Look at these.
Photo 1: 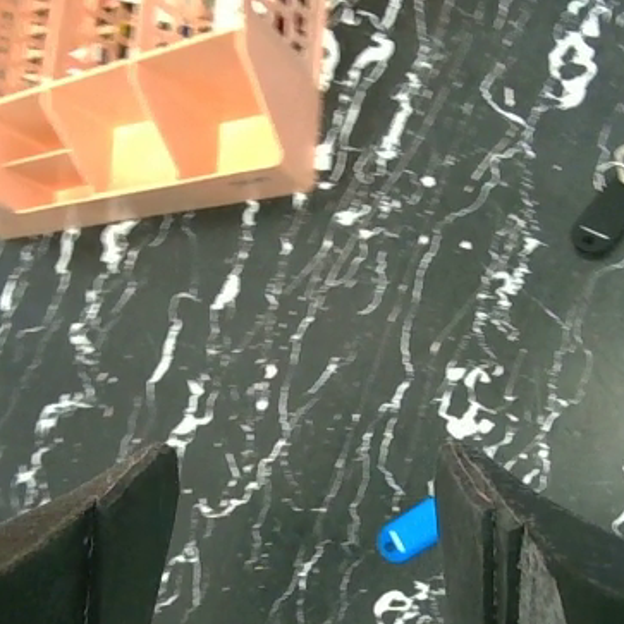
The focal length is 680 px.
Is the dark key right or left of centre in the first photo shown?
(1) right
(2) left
(1)
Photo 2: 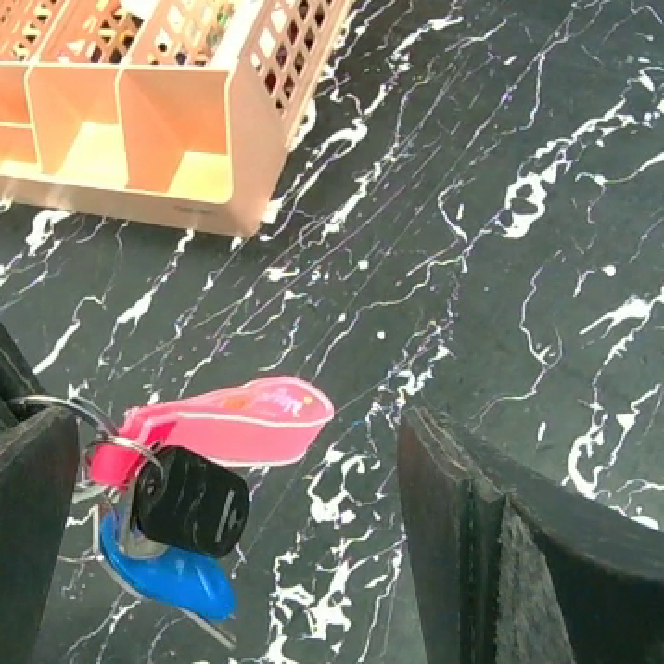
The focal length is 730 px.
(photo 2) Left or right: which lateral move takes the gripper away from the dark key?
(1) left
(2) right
(2)
